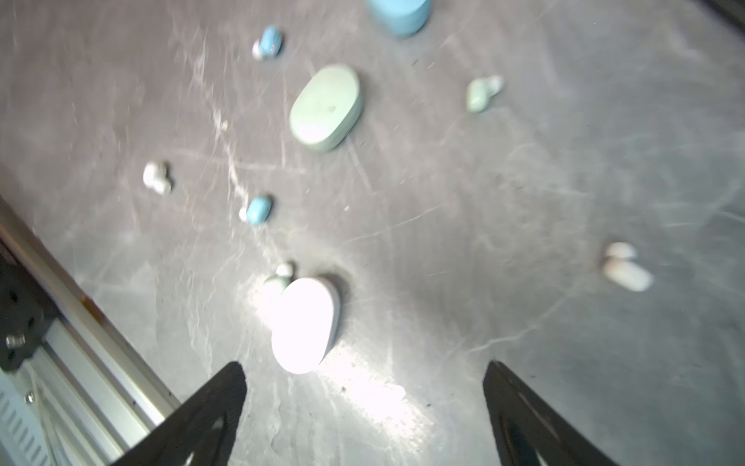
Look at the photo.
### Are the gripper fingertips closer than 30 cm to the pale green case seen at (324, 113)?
Yes.

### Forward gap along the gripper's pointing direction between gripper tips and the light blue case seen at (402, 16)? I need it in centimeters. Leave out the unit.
17.0

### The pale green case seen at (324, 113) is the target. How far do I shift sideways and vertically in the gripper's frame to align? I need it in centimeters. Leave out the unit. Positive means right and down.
-2.6, -7.0

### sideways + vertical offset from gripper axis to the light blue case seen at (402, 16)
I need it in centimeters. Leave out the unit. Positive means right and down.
+3.0, -12.9

